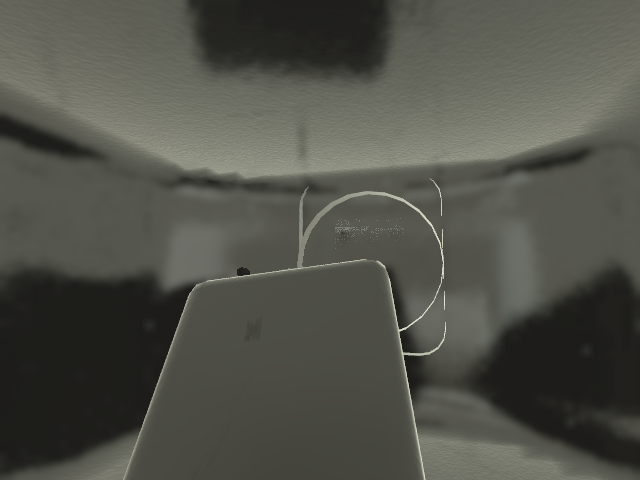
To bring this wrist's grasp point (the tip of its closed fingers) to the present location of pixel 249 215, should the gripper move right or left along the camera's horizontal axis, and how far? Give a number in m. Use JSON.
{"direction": "left", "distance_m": 0.017}

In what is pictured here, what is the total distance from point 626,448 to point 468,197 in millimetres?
37

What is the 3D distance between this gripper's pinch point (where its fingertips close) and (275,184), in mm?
90

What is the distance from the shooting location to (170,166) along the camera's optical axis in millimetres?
59

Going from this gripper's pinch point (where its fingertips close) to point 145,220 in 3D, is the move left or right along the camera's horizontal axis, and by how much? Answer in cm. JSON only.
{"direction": "left", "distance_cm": 3.1}

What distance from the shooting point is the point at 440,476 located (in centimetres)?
4.3

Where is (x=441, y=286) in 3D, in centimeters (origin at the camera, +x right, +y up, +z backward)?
(2.0, -0.8, -6.1)

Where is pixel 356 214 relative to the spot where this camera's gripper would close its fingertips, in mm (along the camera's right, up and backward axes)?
(2, -17, 91)

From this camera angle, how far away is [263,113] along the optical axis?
41mm

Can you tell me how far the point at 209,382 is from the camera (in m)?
0.046

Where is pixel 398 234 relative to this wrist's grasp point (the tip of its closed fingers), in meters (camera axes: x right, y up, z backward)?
(0.009, -0.020, 0.093)

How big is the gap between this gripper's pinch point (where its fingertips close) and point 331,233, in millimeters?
92

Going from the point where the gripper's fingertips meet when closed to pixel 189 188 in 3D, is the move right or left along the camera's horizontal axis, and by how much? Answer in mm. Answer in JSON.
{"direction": "left", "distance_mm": 26}

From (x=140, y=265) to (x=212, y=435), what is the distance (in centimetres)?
2.9

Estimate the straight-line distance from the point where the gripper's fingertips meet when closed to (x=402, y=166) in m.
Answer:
0.099

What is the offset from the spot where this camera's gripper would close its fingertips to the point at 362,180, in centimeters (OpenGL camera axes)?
(0.3, -1.1, 9.3)

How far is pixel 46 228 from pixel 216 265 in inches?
1.04
